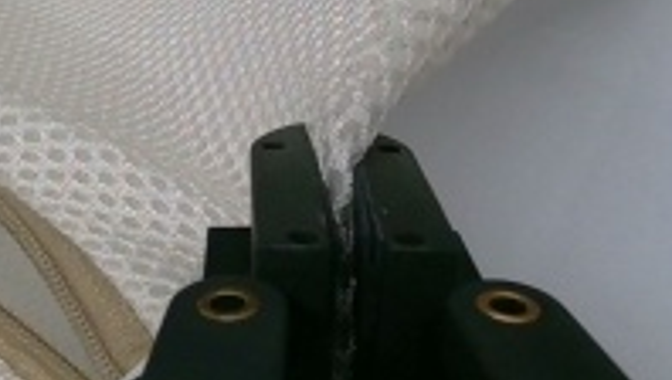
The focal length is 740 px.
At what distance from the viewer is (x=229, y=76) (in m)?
0.17

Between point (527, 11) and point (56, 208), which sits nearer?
point (56, 208)

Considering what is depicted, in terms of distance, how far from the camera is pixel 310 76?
0.481 feet

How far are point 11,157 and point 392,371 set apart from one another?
90mm

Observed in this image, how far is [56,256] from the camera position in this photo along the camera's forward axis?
0.406 ft

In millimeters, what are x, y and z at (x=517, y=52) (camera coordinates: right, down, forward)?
(52, -40, 220)

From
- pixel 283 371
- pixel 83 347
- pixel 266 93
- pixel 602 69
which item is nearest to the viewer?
pixel 283 371

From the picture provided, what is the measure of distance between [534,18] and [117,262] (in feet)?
0.52

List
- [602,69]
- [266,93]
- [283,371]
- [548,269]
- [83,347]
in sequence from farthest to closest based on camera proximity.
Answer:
[602,69] > [548,269] > [266,93] > [83,347] > [283,371]

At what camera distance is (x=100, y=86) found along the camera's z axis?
17.2 cm

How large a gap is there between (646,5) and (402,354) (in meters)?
0.18

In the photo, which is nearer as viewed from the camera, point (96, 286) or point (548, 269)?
point (96, 286)

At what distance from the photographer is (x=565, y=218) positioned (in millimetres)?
188

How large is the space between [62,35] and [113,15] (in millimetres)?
14

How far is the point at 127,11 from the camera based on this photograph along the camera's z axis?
19.0cm

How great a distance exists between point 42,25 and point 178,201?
4.01 inches

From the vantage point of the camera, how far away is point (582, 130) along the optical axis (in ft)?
0.67

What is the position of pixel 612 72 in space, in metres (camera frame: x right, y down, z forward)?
(0.076, -0.033, 0.213)

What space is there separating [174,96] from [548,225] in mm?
96

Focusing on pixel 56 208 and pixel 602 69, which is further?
pixel 602 69

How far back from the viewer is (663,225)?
186 mm

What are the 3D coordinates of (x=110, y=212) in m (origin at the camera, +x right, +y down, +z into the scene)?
(-0.038, 0.004, 0.122)

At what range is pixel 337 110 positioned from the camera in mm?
118
